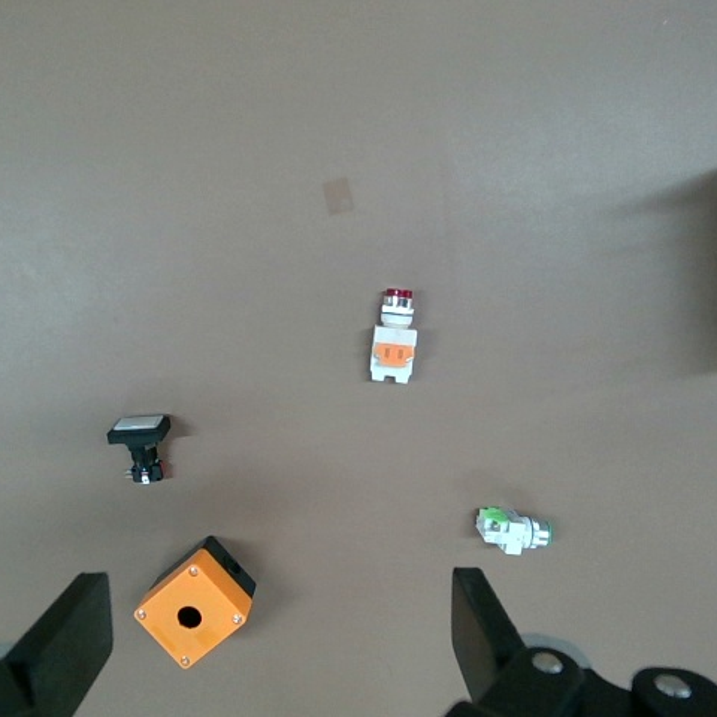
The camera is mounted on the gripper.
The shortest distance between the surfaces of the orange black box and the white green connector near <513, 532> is 21 centimeters.
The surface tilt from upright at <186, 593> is 85 deg.
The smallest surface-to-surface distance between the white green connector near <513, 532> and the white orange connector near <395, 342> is 14 centimeters.
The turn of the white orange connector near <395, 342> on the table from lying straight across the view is 82 deg.
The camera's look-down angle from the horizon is 82 deg.
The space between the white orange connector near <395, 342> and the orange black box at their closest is 21 centimeters.
